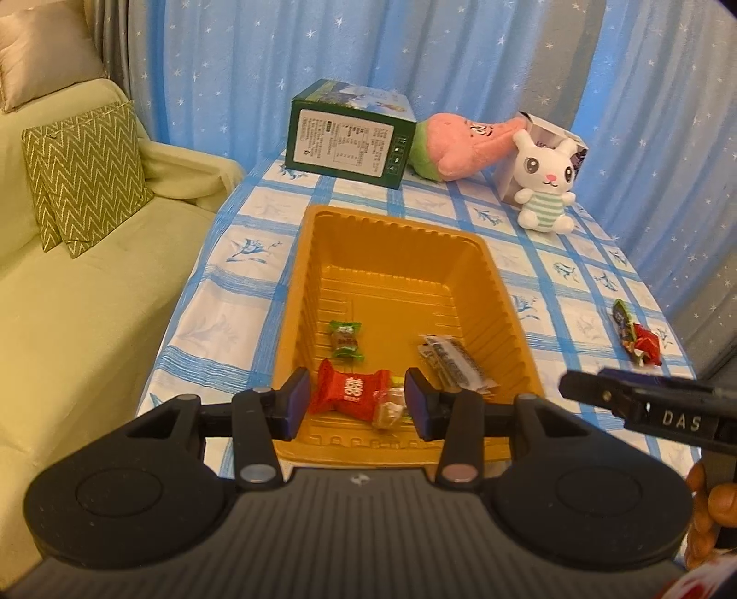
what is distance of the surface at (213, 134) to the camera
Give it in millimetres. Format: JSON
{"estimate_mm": 1043}
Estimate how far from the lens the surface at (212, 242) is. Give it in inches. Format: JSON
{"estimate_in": 15.2}
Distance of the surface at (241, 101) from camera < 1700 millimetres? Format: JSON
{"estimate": true}
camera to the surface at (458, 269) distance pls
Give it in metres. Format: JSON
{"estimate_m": 0.407}
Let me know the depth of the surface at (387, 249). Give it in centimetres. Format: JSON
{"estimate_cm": 39.5}
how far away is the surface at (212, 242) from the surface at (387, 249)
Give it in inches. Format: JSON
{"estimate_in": 8.3}
